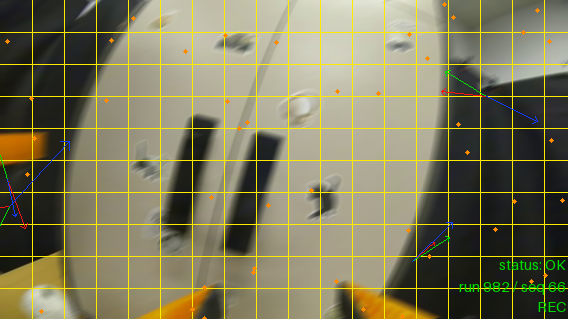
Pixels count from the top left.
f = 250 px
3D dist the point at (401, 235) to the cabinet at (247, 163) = 21.7 centimetres
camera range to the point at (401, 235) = 27.0 centimetres
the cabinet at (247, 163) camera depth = 23.9 centimetres
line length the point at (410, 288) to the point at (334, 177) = 81.5 centimetres
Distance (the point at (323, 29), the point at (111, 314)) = 61.4 centimetres
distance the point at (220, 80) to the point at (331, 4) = 21.9 centimetres
